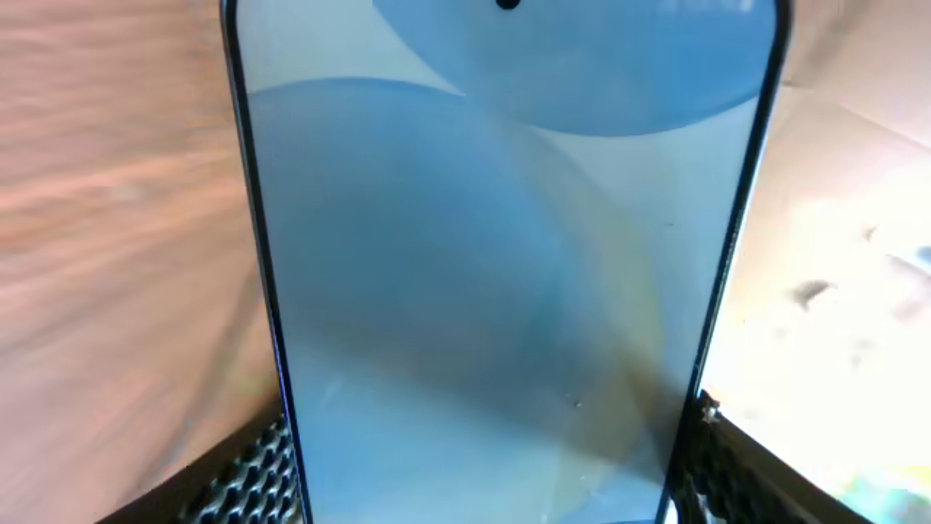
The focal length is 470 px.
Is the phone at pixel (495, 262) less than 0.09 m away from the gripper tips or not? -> yes
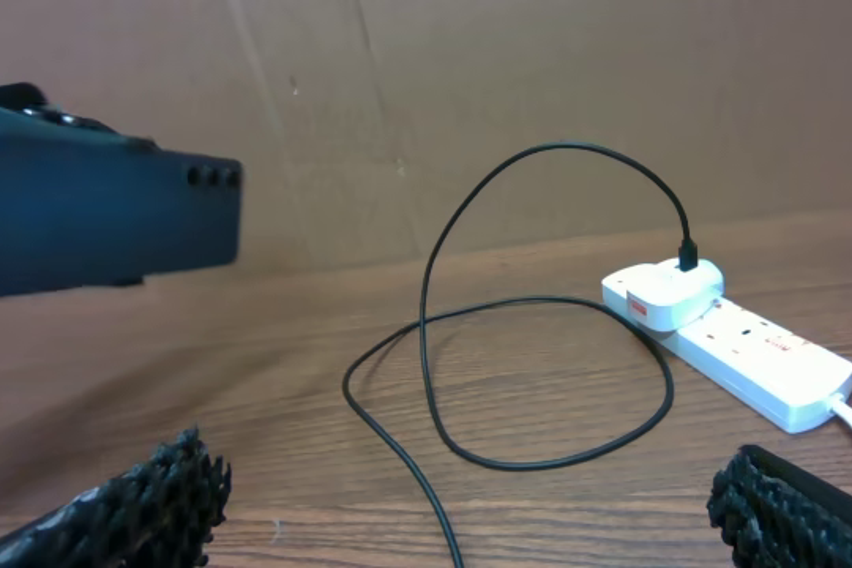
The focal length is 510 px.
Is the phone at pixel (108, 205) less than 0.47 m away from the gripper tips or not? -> yes
